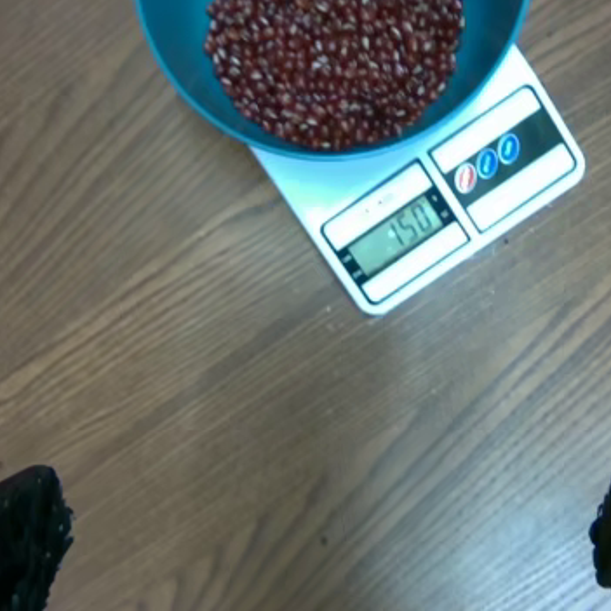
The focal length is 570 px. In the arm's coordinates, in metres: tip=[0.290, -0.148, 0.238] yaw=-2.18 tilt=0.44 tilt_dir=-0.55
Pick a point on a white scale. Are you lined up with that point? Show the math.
White scale: pixel (401, 211)
Where the gripper would land: (353, 349)
Offset right in the image ≈ 0.027 m
Offset up in the image ≈ 0.081 m
Image right, in the arm's axes = (cos(yaw), sin(yaw)) = (cos(-2.18), sin(-2.18)) = (-0.572, -0.820)
Image up, in the arm's axes = (-sin(yaw), cos(yaw)) = (0.820, -0.572)
Move = offset right * image right + offset up * image up = 0.027 * (-0.572, -0.820) + 0.081 * (0.820, -0.572) = (0.051, -0.068) m
New position = tip + move = (0.290, -0.148) + (0.051, -0.068) = (0.341, -0.216) m
Length of the move = sqrt(0.051^2 + (-0.068)^2) = 0.085 m
Lined up (within 0.02 m)? 0.085 >= 0.02, so no
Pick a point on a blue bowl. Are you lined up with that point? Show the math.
Blue bowl: pixel (498, 26)
Where the gripper would land: (353, 349)
Offset right in the image ≈ 0.065 m
Offset up in the image ≈ 0.155 m
Image right, in the arm's axes = (cos(yaw), sin(yaw)) = (cos(-2.18), sin(-2.18)) = (-0.572, -0.820)
Image up, in the arm's axes = (-sin(yaw), cos(yaw)) = (0.820, -0.572)
Move = offset right * image right + offset up * image up = 0.065 * (-0.572, -0.820) + 0.155 * (0.820, -0.572) = (0.090, -0.142) m
New position = tip + move = (0.290, -0.148) + (0.090, -0.142) = (0.380, -0.290) m
Length of the move = sqrt(0.090^2 + (-0.142)^2) = 0.168 m
Lined up (within 0.02 m)? 0.168 >= 0.02, so no
